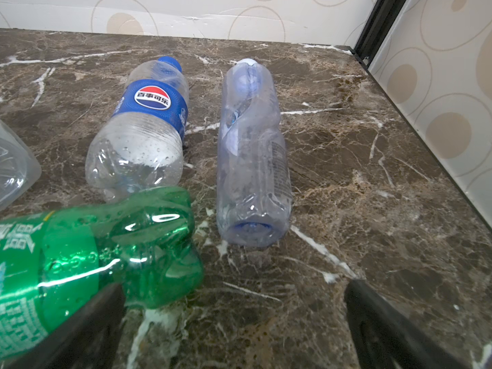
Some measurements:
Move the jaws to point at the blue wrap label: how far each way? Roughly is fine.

Translate 6 cm to the left and 5 cm up.

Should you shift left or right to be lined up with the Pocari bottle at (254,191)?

Looks like right.

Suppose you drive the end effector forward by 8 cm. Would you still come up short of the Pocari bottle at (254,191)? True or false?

False

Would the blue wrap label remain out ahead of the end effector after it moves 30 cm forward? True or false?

False

